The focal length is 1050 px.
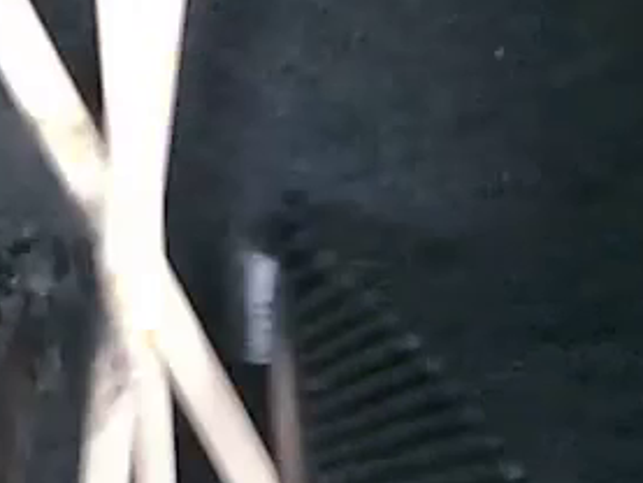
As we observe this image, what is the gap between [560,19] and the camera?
122 mm

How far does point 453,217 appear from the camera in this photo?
0.437 ft

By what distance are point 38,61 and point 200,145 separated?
22 millimetres

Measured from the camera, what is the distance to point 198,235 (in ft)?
0.426

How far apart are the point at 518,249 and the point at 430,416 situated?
4.2 centimetres

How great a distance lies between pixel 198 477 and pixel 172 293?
0.029m

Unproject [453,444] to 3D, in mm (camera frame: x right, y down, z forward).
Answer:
(11, 17, 97)

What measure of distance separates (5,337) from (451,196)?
5.6 cm

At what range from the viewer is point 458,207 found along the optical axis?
0.435 feet

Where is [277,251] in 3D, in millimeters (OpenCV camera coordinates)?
(-5, 1, 130)

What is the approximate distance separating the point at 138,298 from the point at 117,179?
0.054 ft

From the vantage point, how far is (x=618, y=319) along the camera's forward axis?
144mm

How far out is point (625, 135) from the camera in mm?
130

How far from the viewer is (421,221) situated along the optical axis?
0.133 m

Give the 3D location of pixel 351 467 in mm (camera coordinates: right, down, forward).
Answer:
(2, 19, 96)

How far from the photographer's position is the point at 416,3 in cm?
11.8

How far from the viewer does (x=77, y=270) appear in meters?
0.129
